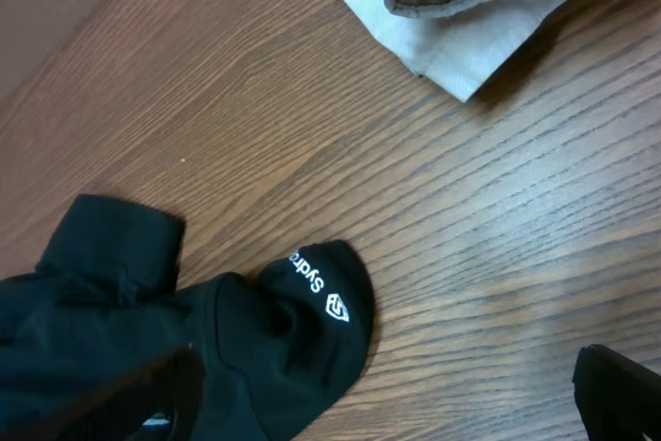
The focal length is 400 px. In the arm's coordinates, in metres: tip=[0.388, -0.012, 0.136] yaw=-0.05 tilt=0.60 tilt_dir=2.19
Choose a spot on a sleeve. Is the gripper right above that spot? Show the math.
Sleeve: pixel (113, 250)
Going straight down, the gripper lands at: (488, 286)
Error right in the image ≈ -0.314 m
Error up in the image ≈ 0.013 m
Image right, in the arm's axes = (cos(yaw), sin(yaw)) = (cos(-0.05), sin(-0.05)) = (0.999, -0.050)
Image up, in the arm's axes = (-sin(yaw), cos(yaw)) = (0.050, 0.999)
Move = error right * image right + error up * image up = -0.314 * (0.999, -0.050) + 0.013 * (0.050, 0.999) = (-0.313, 0.029) m
Goal = tip + move = (0.388, -0.012) + (-0.313, 0.029) = (0.075, 0.017) m
Distance to move = sqrt((-0.313)^2 + 0.029^2) = 0.314 m
Lined up (within 0.02 m)? 0.314 >= 0.02, so no
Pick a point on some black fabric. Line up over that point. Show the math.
Black fabric: pixel (96, 316)
Going straight down, the gripper lands at: (488, 286)
Error right in the image ≈ -0.302 m
Error up in the image ≈ -0.038 m
Image right, in the arm's axes = (cos(yaw), sin(yaw)) = (cos(-0.05), sin(-0.05)) = (0.999, -0.050)
Image up, in the arm's axes = (-sin(yaw), cos(yaw)) = (0.050, 0.999)
Move = error right * image right + error up * image up = -0.302 * (0.999, -0.050) + (-0.038) * (0.050, 0.999) = (-0.304, -0.023) m
Goal = tip + move = (0.388, -0.012) + (-0.304, -0.023) = (0.084, -0.035) m
Distance to move = sqrt((-0.304)^2 + (-0.023)^2) = 0.305 m
Lined up before moving (within 0.02 m)? 0.305 >= 0.02, so no
